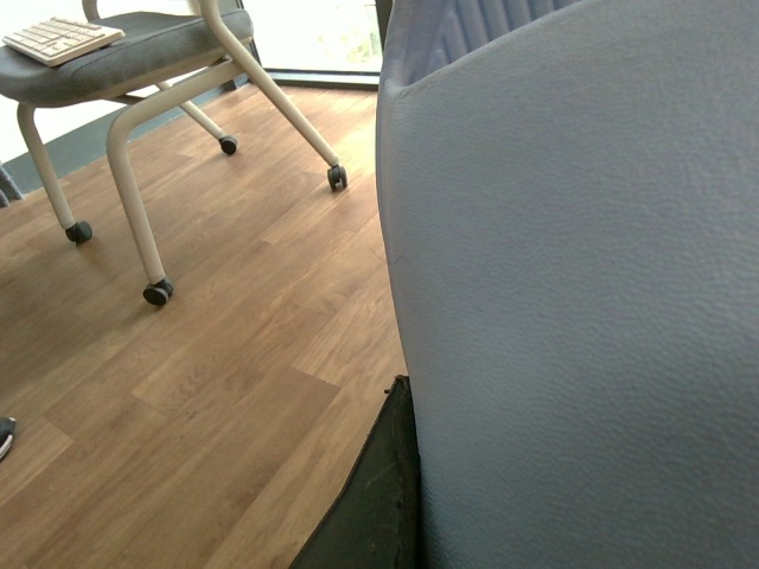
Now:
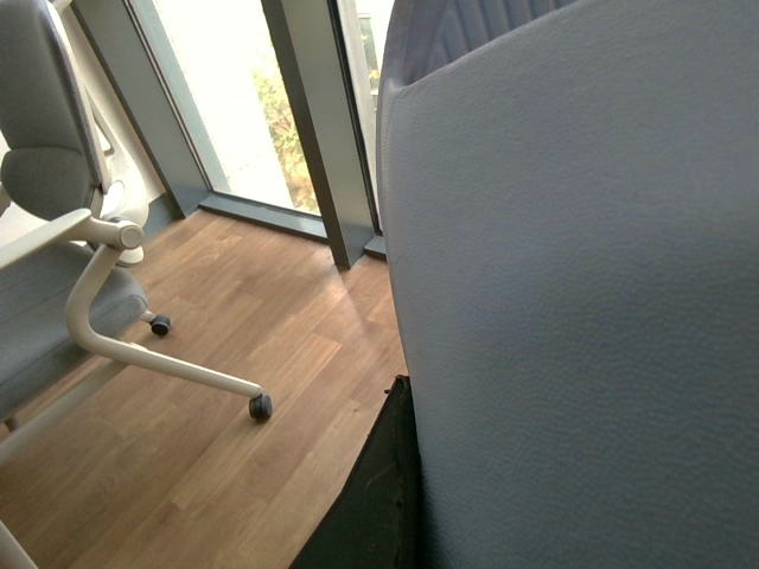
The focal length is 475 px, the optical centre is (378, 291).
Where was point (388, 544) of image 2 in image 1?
on the gripper
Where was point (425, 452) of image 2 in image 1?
on the gripper
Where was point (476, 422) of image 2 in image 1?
moved
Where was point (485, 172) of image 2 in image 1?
moved
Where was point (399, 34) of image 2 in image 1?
moved
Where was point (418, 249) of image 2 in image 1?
moved
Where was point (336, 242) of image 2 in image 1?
hidden
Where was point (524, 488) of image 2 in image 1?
on the gripper
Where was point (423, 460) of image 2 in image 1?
on the gripper
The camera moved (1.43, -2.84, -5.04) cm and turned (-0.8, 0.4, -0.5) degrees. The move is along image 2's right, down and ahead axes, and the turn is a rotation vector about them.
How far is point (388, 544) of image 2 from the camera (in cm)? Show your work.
Match in image 1: it moves with the camera, so can't triangulate
Estimated depth ≈ 5.4 cm
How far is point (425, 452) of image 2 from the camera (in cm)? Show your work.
Match in image 1: it moves with the camera, so can't triangulate
Estimated depth ≈ 7.3 cm
